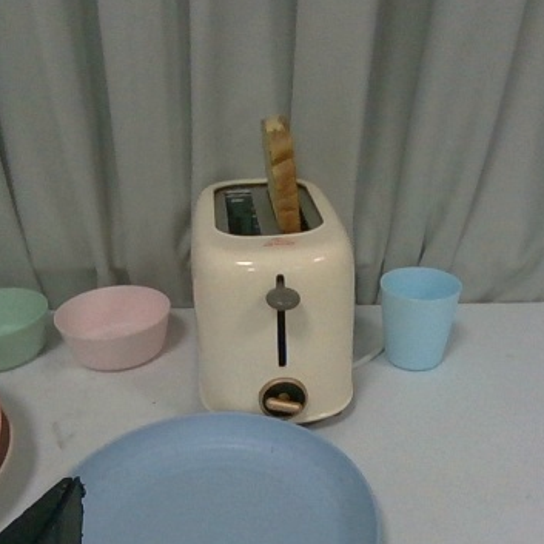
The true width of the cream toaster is five inches.
